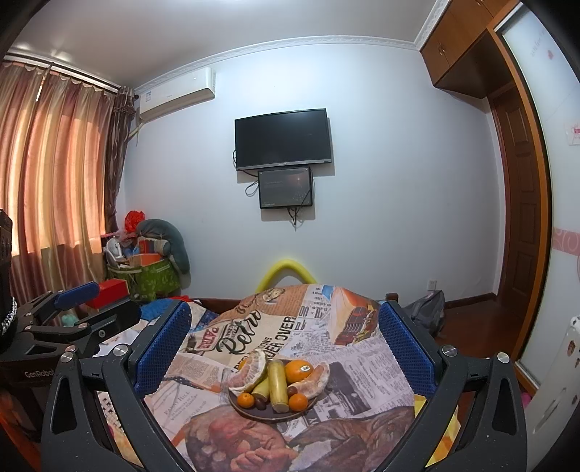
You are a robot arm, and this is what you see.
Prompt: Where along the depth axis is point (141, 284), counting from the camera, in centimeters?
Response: 147.5cm.

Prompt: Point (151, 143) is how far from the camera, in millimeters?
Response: 1799mm.

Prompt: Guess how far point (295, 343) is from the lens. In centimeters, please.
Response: 62.2cm.

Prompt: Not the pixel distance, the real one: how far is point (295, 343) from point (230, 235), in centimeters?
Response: 130.8cm.

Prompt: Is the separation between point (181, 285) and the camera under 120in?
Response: Yep.

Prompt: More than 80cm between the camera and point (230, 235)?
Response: Yep.

